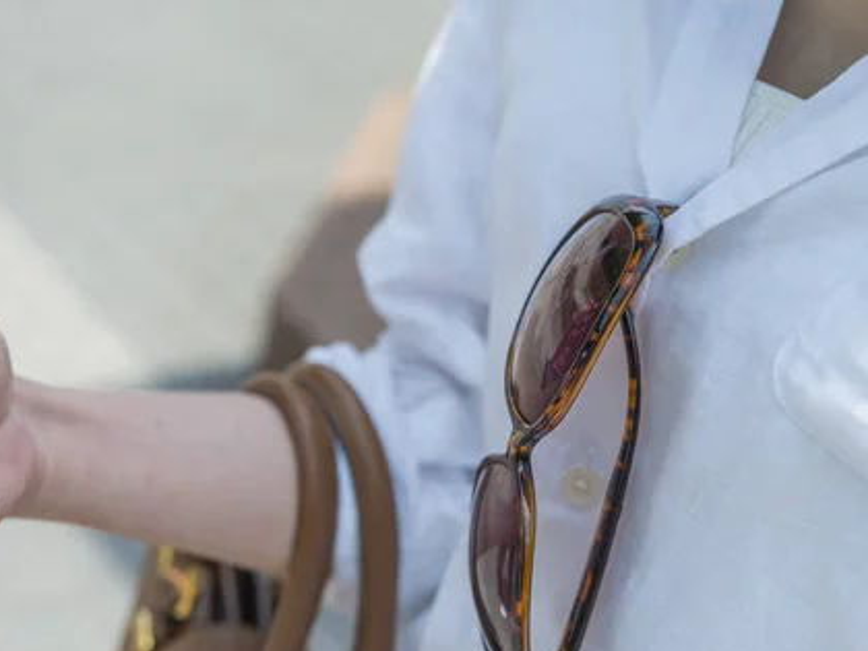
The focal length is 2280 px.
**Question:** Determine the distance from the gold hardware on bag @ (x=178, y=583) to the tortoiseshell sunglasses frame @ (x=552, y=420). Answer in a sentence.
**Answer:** My estimate is 21.1cm.

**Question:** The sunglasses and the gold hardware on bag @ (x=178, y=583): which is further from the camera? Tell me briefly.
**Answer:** Looks like the gold hardware on bag.

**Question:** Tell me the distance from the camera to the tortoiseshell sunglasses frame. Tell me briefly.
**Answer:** 59.3cm or so.

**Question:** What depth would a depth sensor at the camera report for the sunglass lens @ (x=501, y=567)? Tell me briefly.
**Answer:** 61.6cm or so.

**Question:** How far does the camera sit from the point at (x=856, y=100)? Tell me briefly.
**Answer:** Looks like 55.6cm.

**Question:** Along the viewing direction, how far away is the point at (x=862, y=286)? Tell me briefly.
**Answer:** About 54.3cm from the camera.

